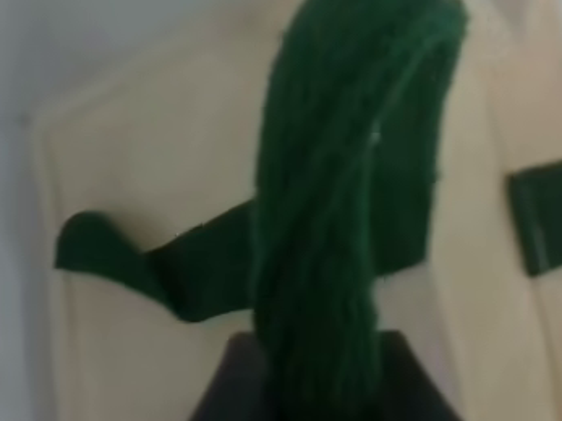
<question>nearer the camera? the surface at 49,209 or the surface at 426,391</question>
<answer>The surface at 426,391.</answer>
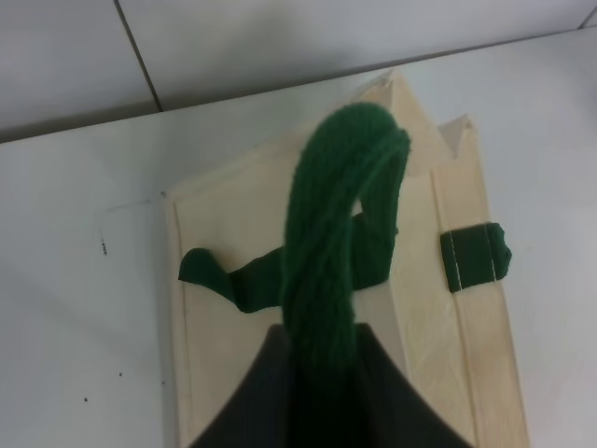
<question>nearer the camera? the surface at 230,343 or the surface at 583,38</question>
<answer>The surface at 230,343.</answer>
